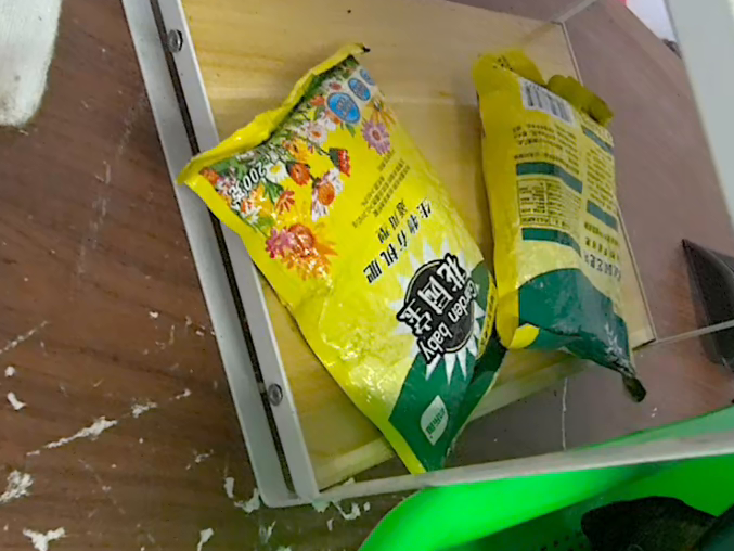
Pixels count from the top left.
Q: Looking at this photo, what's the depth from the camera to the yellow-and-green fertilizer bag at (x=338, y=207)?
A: 0.26m
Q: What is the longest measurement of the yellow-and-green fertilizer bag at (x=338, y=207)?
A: 0.14m
